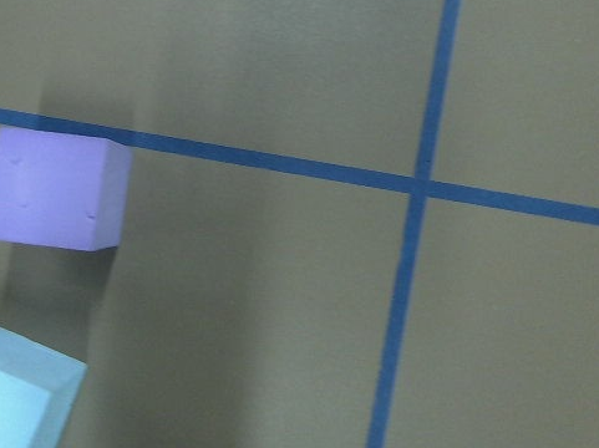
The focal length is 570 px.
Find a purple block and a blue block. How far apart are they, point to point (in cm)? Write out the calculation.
Purple block: at (56, 193), depth ≈ 30.5 cm
Blue block: at (4, 390), depth ≈ 27.0 cm
Gap across the image ≈ 9.1 cm
Depth gap = 30.5 - 27.0 = 3.5 cm
Total distance = √(gap across the image² + depth gap²) = √(9.1² + 3.5²) = 9.7 cm
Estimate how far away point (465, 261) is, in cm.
35.0
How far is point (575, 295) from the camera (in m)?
0.344
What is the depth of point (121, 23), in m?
0.376
